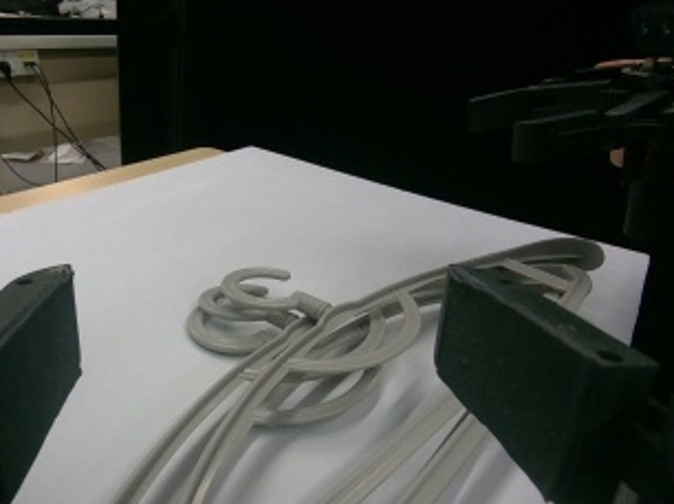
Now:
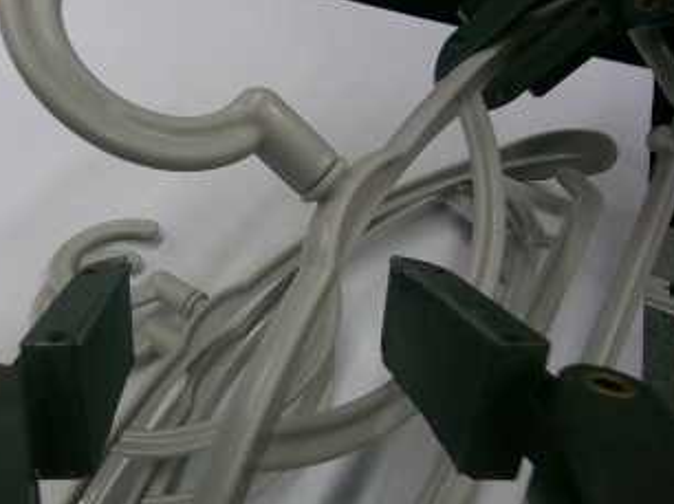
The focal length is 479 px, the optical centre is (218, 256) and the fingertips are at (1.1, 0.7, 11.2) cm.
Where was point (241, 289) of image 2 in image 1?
[354, 305]
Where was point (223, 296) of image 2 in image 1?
[342, 307]
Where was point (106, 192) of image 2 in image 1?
[248, 255]
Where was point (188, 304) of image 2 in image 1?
[321, 308]
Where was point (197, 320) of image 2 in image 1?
[326, 316]
